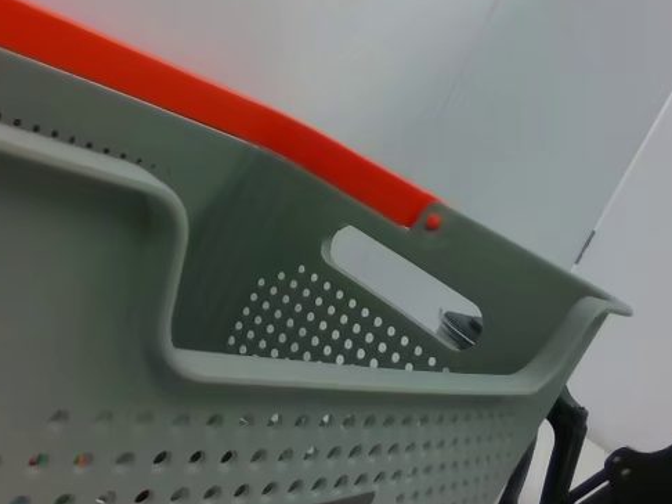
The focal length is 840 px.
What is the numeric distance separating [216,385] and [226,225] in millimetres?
315

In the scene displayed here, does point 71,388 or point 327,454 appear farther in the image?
point 327,454

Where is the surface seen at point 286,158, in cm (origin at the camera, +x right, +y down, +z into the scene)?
(-2.9, -5.6, 49.8)

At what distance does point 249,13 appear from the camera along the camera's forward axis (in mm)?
484

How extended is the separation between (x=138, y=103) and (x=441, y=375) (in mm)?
248

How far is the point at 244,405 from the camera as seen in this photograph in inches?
7.89

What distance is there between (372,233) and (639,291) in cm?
55.2

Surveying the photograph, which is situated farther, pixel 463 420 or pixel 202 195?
pixel 202 195

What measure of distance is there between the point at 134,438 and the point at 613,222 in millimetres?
847

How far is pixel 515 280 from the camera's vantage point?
0.411 m

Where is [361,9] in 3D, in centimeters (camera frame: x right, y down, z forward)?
(1.6, -15.7, 54.1)

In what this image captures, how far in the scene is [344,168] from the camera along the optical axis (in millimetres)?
484

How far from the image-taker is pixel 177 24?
455 millimetres

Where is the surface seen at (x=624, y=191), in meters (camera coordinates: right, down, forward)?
(0.321, -0.067, 0.946)

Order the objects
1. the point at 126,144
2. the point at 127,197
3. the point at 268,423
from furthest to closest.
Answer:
the point at 126,144 → the point at 268,423 → the point at 127,197

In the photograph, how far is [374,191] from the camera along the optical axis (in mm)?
473

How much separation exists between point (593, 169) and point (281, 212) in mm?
489

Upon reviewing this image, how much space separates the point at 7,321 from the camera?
0.149 meters

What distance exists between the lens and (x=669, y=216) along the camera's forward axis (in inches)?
35.90

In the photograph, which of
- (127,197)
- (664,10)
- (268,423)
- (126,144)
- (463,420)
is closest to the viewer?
(127,197)

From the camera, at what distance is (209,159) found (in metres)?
0.480

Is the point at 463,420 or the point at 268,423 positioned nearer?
the point at 268,423

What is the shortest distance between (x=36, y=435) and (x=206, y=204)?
1.085 feet
